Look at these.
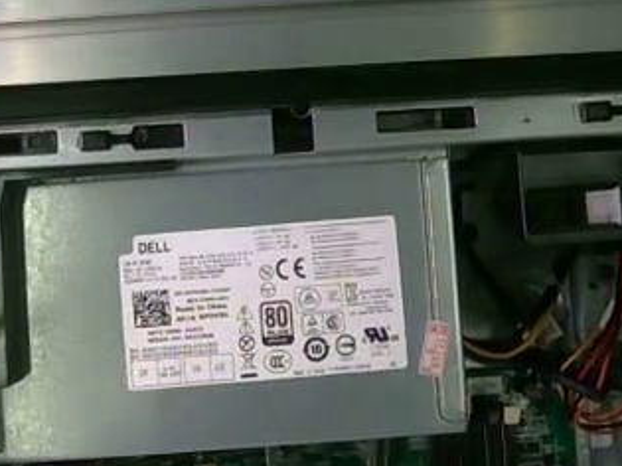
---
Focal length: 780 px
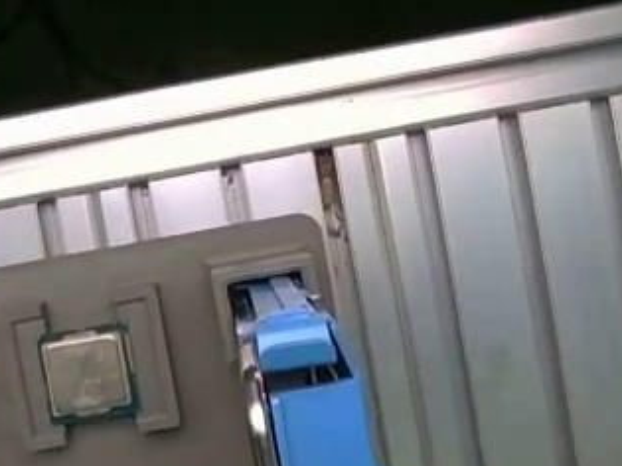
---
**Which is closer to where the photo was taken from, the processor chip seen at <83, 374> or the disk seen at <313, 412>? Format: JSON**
{"value": "disk"}

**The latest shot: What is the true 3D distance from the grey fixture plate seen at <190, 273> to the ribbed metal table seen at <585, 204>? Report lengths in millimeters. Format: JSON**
{"value_mm": 171}

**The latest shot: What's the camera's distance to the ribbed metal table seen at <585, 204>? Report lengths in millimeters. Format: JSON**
{"value_mm": 332}

